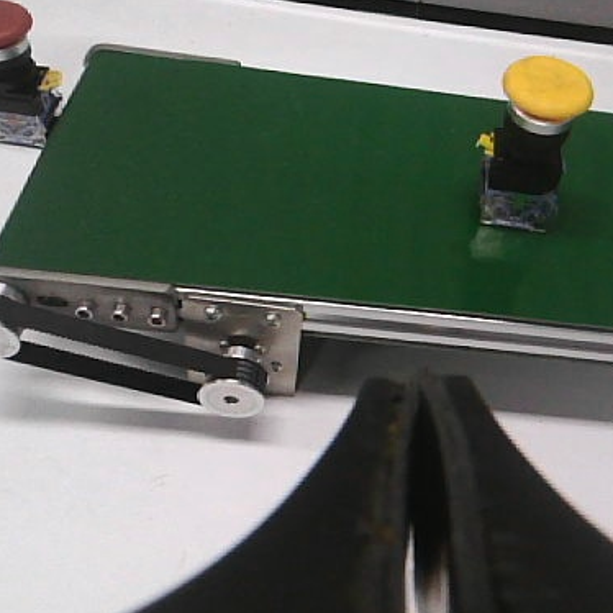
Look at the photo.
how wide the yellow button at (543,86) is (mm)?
roughly 36 millimeters
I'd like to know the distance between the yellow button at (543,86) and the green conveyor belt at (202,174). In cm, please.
roughly 16.0 centimeters
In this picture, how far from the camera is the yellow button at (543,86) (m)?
roughly 0.327 meters
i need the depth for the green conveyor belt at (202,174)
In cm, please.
roughly 37.2 centimeters
